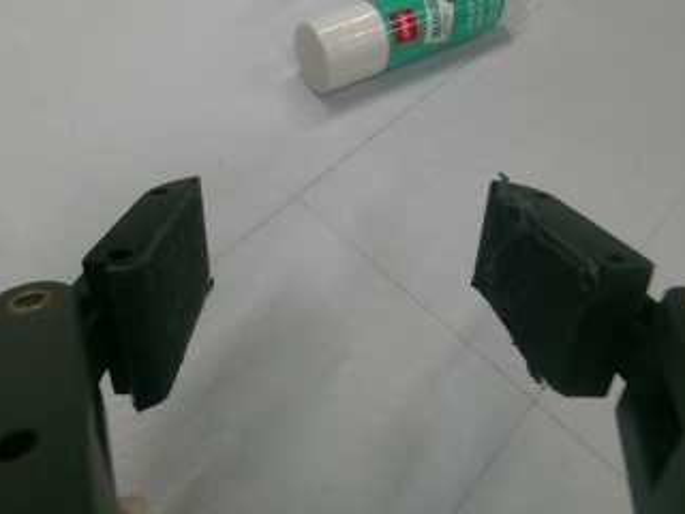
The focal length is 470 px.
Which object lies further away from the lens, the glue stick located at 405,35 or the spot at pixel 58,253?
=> glue stick located at 405,35
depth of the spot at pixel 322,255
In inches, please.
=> 5.7
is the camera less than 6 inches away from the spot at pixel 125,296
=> Yes
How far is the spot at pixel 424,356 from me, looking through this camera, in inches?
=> 5.2
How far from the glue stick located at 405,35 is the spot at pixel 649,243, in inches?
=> 4.3
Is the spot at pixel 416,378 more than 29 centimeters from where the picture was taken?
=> No
